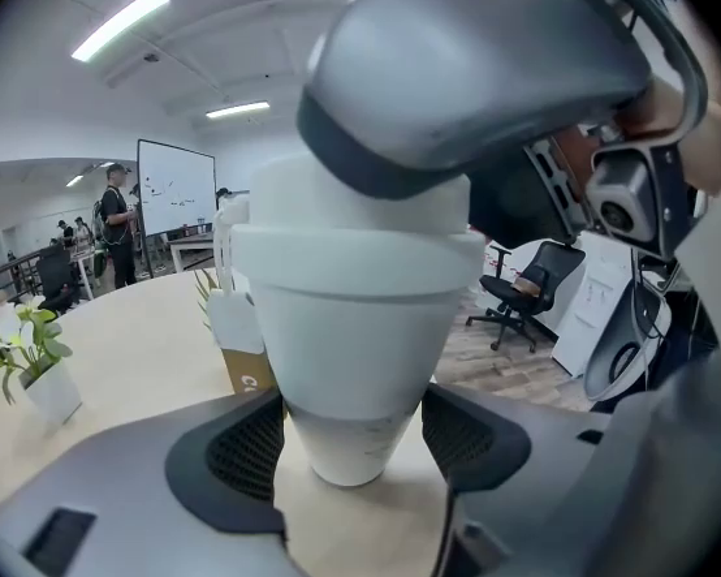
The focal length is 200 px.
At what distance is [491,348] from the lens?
4.853 ft

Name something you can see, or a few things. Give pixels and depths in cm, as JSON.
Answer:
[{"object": "white bottle", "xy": [348, 356], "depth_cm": 4.4}]

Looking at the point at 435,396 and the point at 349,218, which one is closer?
the point at 349,218

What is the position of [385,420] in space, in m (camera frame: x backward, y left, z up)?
(-0.061, -0.009, -0.046)

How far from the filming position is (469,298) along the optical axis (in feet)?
7.874

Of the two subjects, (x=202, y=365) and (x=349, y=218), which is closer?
(x=349, y=218)

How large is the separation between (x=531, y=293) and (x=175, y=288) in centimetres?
209.3

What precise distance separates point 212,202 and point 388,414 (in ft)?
9.995

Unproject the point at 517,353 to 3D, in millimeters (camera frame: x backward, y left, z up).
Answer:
(-1397, -1357, -553)

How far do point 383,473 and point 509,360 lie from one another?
5.734ft

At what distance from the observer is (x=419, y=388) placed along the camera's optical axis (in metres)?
0.061

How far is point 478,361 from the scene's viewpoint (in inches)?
52.87

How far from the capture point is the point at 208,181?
1.946 metres

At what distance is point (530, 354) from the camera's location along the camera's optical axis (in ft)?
4.483

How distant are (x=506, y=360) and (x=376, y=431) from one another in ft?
5.941

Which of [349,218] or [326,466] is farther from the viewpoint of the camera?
[326,466]

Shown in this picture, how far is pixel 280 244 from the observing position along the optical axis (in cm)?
3.5

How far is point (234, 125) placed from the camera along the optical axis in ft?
10.853
